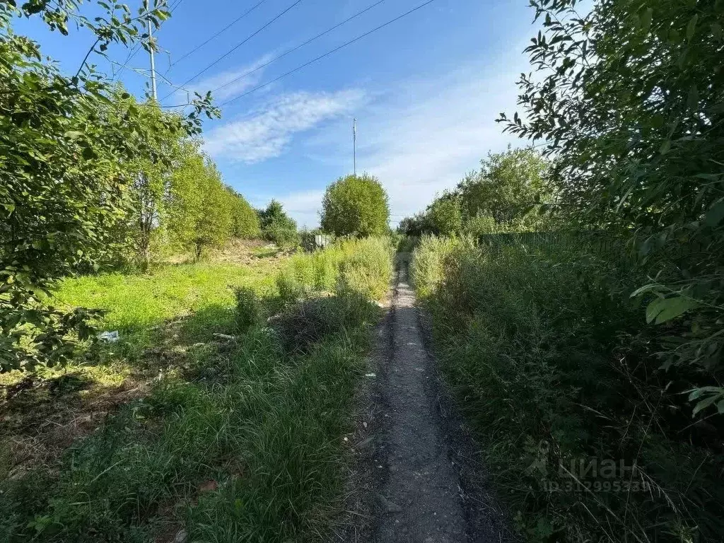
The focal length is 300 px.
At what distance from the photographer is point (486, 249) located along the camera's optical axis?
20.1 feet

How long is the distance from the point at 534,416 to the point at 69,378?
4.92 m

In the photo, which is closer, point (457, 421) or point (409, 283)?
point (457, 421)

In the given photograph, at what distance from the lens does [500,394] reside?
2.53 meters

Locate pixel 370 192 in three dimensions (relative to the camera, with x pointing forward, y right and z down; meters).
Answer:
(21.44, 0.63, -5.59)

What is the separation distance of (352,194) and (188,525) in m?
19.1

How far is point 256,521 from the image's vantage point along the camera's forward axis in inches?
71.0

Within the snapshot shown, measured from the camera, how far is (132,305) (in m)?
6.85

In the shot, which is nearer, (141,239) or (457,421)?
(457,421)

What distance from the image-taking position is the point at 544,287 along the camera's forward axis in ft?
8.84

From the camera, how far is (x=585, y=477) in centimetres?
157

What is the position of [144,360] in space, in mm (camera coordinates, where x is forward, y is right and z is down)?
(4281, -3077, 1256)

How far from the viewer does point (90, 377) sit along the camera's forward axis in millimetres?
3750

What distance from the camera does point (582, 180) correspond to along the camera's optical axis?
2.09 m

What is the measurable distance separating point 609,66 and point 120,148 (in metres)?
2.98

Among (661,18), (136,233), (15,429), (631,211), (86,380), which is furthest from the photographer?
(136,233)

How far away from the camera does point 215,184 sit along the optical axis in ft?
52.3

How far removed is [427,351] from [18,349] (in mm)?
4216

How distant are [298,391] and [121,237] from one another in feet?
30.5

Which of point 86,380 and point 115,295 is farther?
point 115,295

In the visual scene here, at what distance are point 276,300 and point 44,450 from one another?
4.57 m

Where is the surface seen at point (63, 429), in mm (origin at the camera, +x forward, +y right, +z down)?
(2795, -2760, 1460)

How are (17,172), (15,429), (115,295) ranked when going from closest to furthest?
(17,172) → (15,429) → (115,295)
